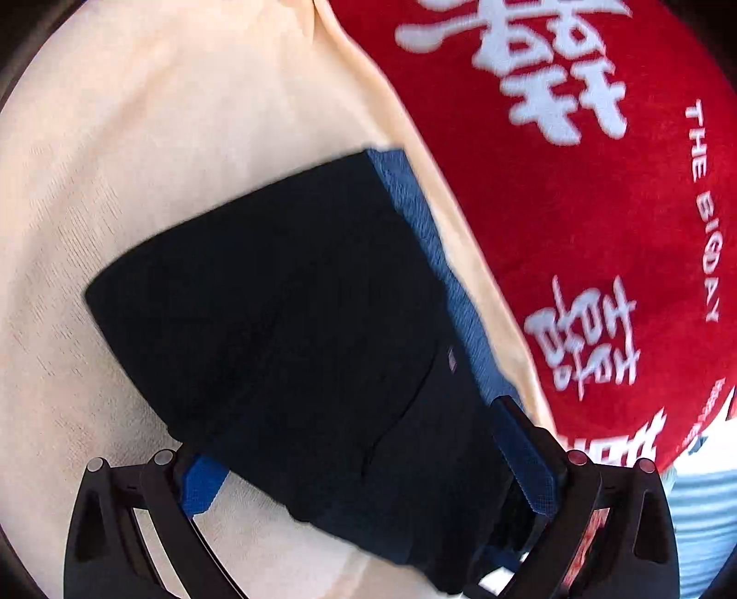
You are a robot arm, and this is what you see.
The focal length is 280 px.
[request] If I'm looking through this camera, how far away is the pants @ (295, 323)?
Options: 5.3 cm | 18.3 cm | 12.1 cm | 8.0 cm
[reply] 12.1 cm
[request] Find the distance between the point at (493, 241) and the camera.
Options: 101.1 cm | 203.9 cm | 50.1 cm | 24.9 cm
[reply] 24.9 cm
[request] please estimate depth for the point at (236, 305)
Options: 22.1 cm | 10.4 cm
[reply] 10.4 cm
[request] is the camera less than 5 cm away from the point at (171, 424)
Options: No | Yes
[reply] No
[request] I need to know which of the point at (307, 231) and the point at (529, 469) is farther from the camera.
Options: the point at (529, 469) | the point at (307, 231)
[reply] the point at (307, 231)
